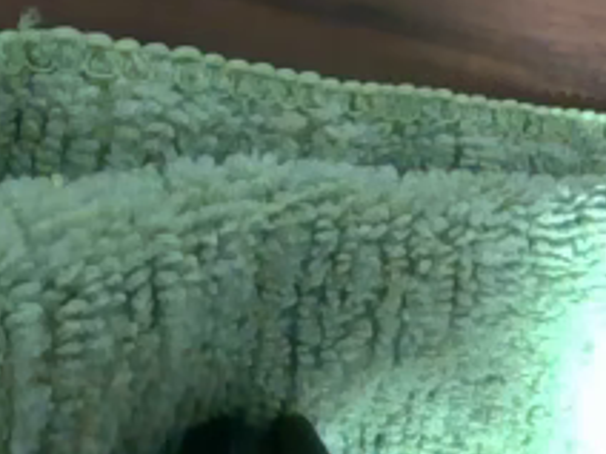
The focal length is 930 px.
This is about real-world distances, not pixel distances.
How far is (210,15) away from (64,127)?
0.064ft

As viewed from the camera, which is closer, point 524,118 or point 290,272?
point 290,272

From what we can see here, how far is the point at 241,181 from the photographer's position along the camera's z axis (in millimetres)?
88

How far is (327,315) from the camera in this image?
0.093 metres

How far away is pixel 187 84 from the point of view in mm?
87

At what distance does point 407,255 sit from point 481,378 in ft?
0.060

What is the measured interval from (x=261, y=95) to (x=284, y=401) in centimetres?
3.0

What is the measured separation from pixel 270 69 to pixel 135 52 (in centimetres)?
1.5

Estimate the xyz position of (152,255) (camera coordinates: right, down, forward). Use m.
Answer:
(-0.013, 0.002, 0.082)

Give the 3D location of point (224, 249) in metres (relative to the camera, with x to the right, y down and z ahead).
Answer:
(-0.007, 0.002, 0.085)

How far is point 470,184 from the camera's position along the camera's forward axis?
0.103 m

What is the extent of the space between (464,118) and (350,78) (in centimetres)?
1.5

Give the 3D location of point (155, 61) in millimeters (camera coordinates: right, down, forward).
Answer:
(-14, -16, 85)

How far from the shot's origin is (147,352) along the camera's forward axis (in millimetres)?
81

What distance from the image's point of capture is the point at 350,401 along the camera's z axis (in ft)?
0.320

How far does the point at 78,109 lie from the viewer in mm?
81

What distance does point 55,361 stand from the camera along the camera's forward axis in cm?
7.7

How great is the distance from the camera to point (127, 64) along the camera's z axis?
8.4cm

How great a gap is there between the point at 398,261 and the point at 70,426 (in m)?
0.037
